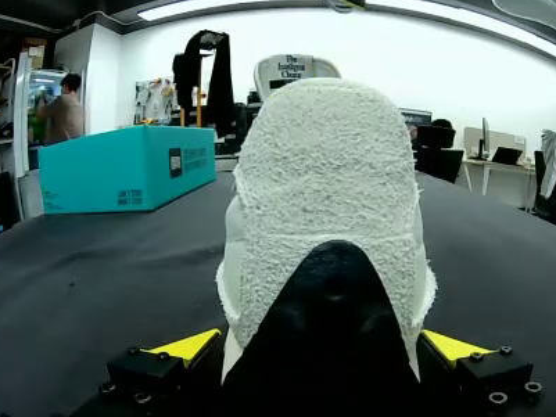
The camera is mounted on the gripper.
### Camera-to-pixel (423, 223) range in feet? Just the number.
1.1

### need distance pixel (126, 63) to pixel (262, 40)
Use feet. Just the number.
6.1

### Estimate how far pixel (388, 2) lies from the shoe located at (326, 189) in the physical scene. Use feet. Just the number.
11.2

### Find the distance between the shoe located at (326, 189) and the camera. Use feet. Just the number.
0.3

